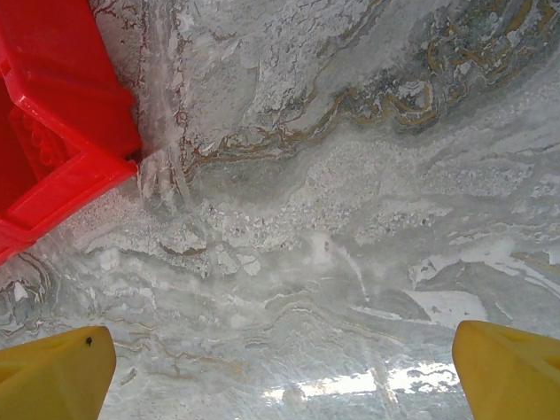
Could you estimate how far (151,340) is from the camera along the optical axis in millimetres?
250

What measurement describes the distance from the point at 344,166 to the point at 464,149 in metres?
0.056

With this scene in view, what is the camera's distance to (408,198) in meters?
0.166

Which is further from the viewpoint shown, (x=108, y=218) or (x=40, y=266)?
(x=40, y=266)

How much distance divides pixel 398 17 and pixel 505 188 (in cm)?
9.2

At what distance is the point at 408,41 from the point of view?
160 millimetres

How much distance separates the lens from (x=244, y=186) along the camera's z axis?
20.6 centimetres

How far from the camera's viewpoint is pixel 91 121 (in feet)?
0.642

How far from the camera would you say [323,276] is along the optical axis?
0.188m

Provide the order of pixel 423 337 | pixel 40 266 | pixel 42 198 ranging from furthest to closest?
pixel 40 266, pixel 42 198, pixel 423 337

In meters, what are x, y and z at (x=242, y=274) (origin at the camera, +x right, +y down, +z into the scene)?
(-0.023, 0.039, 0.211)

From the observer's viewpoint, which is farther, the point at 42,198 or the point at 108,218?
the point at 108,218

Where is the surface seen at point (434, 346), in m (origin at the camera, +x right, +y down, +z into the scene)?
(0.075, 0.066, 0.166)

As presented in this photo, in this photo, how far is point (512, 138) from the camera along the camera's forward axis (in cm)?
14.6

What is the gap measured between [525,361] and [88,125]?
214 mm

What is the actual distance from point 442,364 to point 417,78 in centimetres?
13.7

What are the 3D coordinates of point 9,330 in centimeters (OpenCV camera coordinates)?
(-26.4, 11.8, 33.5)

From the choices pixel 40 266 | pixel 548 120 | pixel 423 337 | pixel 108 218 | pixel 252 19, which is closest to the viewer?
pixel 548 120

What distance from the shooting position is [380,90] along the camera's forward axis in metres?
0.167

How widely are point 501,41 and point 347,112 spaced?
7.0cm

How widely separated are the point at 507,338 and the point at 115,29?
28.1cm

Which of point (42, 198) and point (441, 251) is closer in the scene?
point (441, 251)

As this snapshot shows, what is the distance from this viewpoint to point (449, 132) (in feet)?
0.511
